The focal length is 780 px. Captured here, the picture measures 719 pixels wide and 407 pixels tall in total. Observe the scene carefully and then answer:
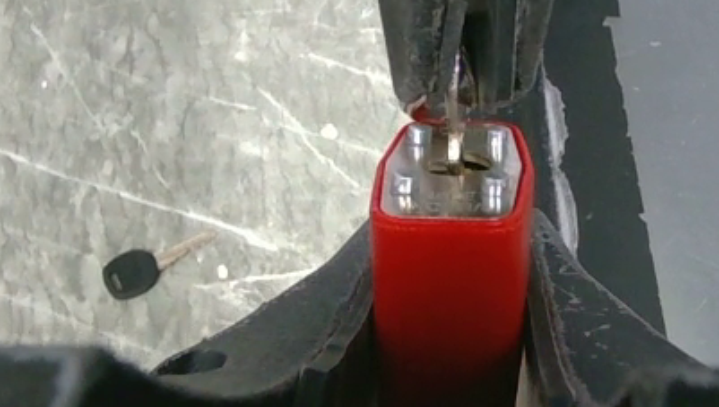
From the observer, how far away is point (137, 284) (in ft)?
1.556

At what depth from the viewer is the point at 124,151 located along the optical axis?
506 millimetres

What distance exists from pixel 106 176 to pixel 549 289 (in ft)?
1.444

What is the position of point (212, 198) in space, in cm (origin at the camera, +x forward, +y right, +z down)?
(49.2, -8.6, -0.4)

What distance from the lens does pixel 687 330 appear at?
443 millimetres

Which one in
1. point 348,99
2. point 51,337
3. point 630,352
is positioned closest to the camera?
point 630,352

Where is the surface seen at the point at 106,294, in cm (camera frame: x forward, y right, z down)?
(47.6, -14.0, 5.0)

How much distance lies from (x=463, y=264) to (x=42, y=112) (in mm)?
482

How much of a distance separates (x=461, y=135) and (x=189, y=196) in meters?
0.414

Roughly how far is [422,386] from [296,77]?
0.439m

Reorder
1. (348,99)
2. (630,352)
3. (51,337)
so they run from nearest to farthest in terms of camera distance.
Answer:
(630,352) → (51,337) → (348,99)

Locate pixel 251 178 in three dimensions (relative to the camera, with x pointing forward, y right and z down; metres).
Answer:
(0.495, -0.063, -0.016)

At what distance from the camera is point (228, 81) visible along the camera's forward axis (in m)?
0.518

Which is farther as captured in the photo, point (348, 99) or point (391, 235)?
point (348, 99)

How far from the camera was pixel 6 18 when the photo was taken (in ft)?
1.778

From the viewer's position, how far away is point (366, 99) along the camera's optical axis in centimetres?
50.9

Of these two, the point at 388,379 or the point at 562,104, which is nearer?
the point at 388,379

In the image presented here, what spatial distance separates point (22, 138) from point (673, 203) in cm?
40.5

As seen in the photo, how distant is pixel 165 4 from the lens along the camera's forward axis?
54.1 centimetres

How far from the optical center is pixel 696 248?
45.9cm

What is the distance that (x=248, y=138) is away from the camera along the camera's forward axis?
1.653 ft
